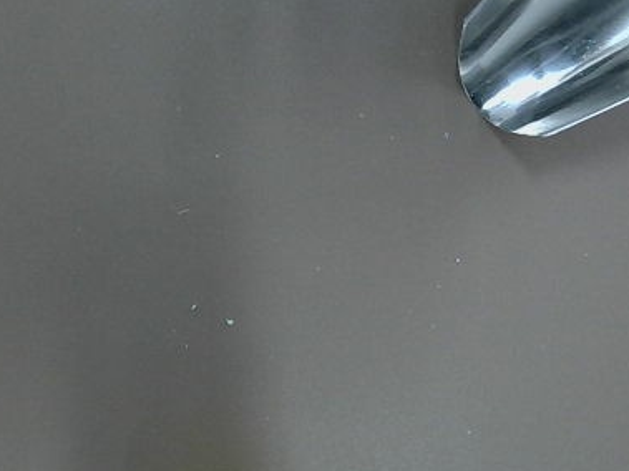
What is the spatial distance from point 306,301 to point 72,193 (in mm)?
127

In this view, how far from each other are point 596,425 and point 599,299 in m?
0.063

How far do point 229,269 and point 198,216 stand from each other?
0.100ft

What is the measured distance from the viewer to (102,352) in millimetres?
383

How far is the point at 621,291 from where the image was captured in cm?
37.3

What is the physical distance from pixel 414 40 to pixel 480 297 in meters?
0.131

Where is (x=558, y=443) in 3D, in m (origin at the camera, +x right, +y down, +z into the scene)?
(0.121, 0.103, 0.373)

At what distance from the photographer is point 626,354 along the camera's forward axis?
1.221 feet

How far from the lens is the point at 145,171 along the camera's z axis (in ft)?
1.257

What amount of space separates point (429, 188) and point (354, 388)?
0.348ft

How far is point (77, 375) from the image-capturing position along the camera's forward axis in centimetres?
38.3

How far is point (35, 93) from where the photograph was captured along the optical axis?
38.6cm

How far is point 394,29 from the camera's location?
0.379 m

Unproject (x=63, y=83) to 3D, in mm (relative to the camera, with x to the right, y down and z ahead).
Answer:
(-123, -75, 385)

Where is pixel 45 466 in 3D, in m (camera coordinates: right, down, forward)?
(-0.132, 0.114, 0.383)

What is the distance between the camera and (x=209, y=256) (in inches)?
15.01

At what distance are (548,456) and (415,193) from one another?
0.480 feet

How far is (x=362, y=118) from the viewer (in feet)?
1.244
